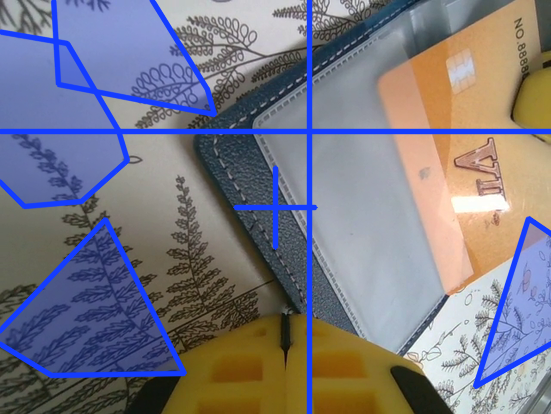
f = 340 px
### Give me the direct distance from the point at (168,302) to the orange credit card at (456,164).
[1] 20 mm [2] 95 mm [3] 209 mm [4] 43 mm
2

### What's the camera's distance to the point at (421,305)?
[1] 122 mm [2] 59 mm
1

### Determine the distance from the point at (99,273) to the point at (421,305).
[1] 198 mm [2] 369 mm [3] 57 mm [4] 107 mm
4

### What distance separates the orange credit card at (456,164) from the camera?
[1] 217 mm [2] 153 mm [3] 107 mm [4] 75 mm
3

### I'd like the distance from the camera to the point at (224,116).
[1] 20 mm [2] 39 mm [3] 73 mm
3

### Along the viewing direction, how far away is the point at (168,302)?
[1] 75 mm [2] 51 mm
1

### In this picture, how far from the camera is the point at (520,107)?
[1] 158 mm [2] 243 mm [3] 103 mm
3

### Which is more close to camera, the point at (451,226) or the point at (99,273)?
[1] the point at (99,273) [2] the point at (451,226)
1

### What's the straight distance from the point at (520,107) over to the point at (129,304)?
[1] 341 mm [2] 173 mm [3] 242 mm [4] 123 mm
4

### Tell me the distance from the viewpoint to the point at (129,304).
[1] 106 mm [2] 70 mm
2

